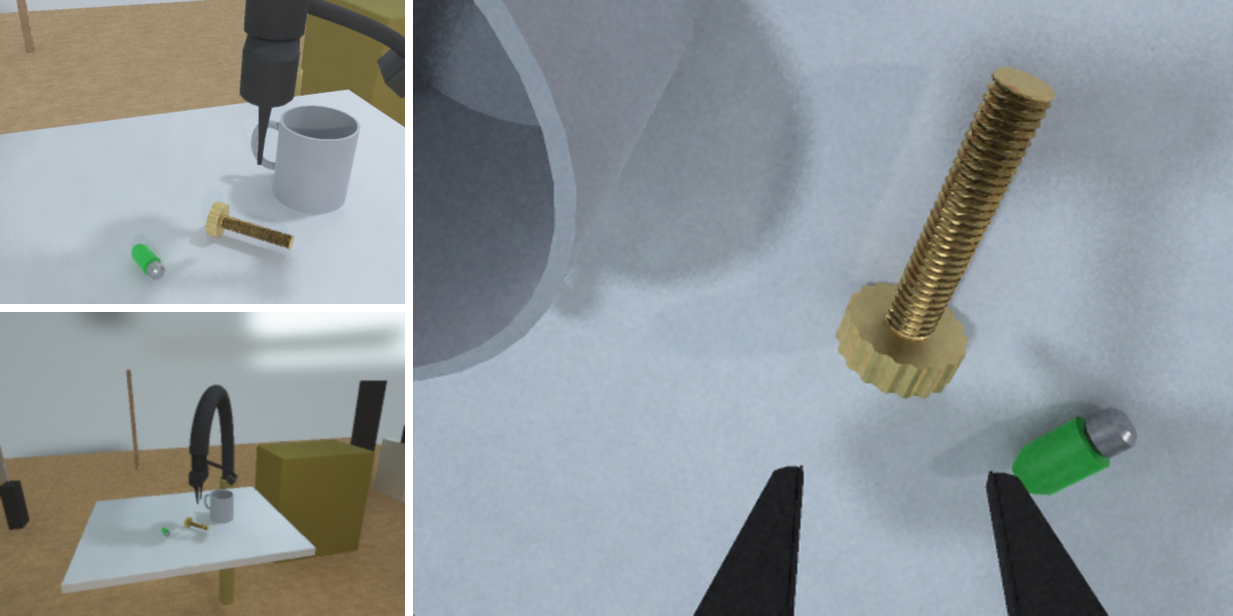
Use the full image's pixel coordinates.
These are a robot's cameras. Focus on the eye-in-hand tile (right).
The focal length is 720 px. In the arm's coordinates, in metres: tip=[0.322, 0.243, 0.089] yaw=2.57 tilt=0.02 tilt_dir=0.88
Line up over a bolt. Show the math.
Bolt: pixel (942, 254)
Going straight down, the gripper lands at: (882, 190)
Gap right in the picture ≈ 0.016 m
Gap up in the picture ≈ -0.004 m
Picture right, in the arm's axes = (cos(yaw), sin(yaw)) = (cos(2.57), sin(2.57)) = (-0.841, 0.541)
Picture up, in the arm's axes = (-sin(yaw), cos(yaw)) = (-0.541, -0.841)
Move = gap right × picture right + gap up × picture up = 0.016 × (-0.841, 0.541) + (-0.004) × (-0.541, -0.841) = (-0.011, 0.012) m
New position = tip + move = (0.322, 0.243) + (-0.011, 0.012) = (0.311, 0.255) m
Length of the move = √((-0.011)² + 0.012²) = 0.016 m
Lined up before moving (within 0.02 m)? 0.016 < 0.02, so yes
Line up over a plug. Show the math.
Plug: pixel (1074, 451)
Going straight down, the gripper lands at: (882, 190)
Gap right in the picture ≈ 0.072 m
Gap up in the picture ≈ -0.093 m
Picture right, in the arm's axes = (cos(yaw), sin(yaw)) = (cos(2.57), sin(2.57)) = (-0.841, 0.541)
Picture up, in the arm's axes = (-sin(yaw), cos(yaw)) = (-0.541, -0.841)
Move = gap right × picture right + gap up × picture up = 0.072 × (-0.841, 0.541) + (-0.093) × (-0.541, -0.841) = (-0.010, 0.117) m
New position = tip + move = (0.322, 0.243) + (-0.010, 0.117) = (0.312, 0.360) m
Length of the move = √((-0.010)² + 0.117²) = 0.117 m
Lined up before moving (within 0.02 m)? 0.117 ≥ 0.02, so no
